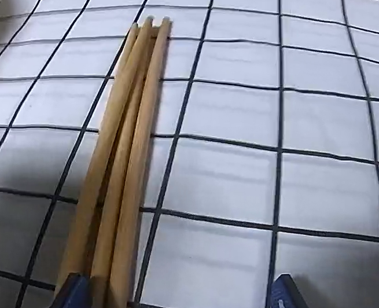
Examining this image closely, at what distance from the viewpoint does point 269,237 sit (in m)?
0.133

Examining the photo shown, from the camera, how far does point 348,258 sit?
0.410 feet

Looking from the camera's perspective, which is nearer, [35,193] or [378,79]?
[35,193]

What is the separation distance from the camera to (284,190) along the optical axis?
0.475 ft

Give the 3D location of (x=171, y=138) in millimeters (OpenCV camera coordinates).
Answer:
(-8, -7, 163)

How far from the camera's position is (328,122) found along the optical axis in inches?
6.47

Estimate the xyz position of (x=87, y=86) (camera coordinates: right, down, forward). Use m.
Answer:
(-0.056, -0.039, 0.191)

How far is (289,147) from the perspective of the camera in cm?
15.8

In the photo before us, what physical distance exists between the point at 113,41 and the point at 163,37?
3.2cm

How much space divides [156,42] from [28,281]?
0.148 m

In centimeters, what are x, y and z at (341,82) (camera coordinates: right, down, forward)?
(8.2, -4.1, 18.0)

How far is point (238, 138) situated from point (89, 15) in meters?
0.154

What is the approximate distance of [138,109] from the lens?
173mm

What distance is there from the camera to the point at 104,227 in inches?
5.28

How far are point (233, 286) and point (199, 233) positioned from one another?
0.081ft

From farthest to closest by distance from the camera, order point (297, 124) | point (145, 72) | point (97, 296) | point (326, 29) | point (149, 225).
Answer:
point (326, 29), point (145, 72), point (297, 124), point (149, 225), point (97, 296)

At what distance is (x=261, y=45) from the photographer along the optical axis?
0.665 ft

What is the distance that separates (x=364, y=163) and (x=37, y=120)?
16.5 centimetres

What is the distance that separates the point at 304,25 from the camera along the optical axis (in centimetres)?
21.6

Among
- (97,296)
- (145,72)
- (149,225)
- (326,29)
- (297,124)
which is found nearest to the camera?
(97,296)

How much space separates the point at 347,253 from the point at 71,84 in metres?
0.165

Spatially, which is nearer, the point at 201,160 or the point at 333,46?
the point at 201,160

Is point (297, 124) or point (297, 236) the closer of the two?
point (297, 236)
